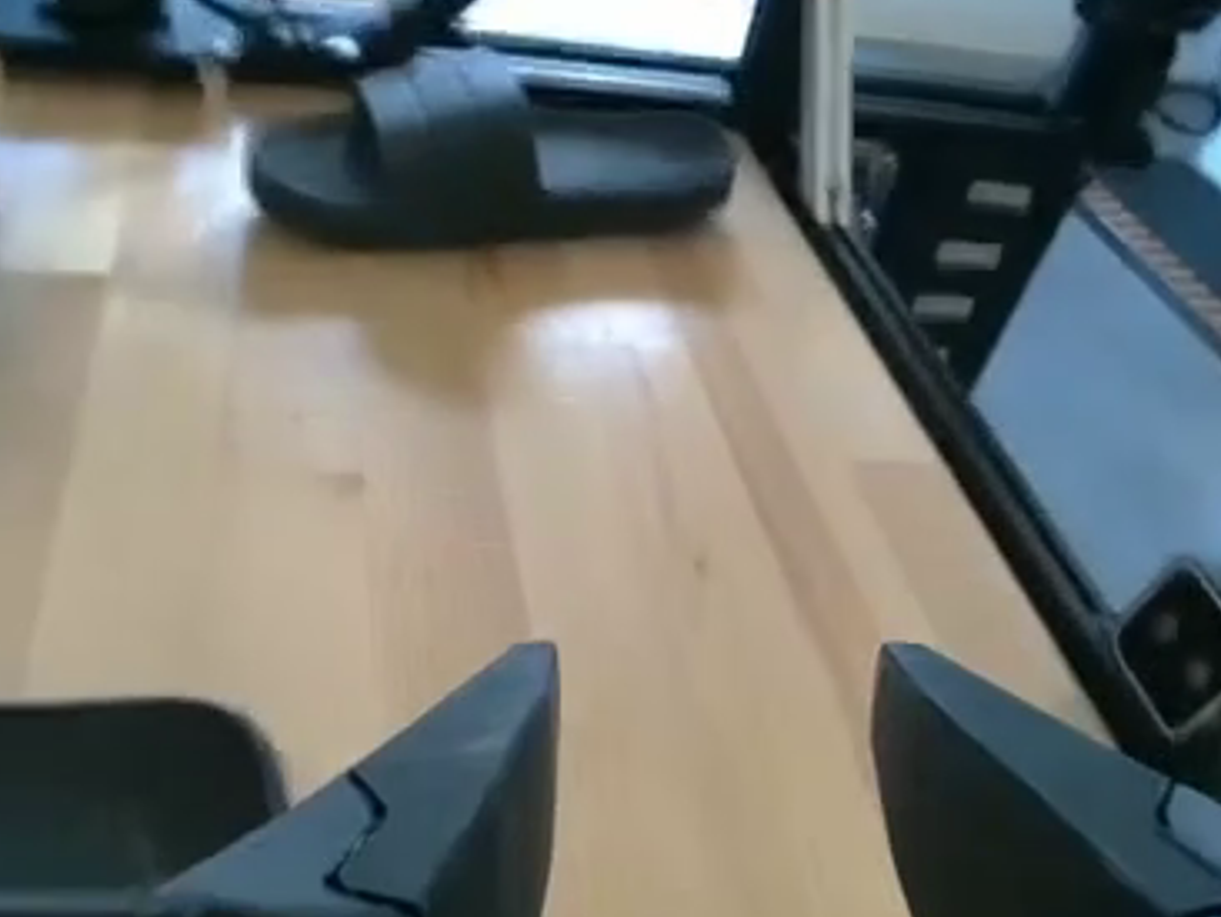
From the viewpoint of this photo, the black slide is 18.1 inches away.
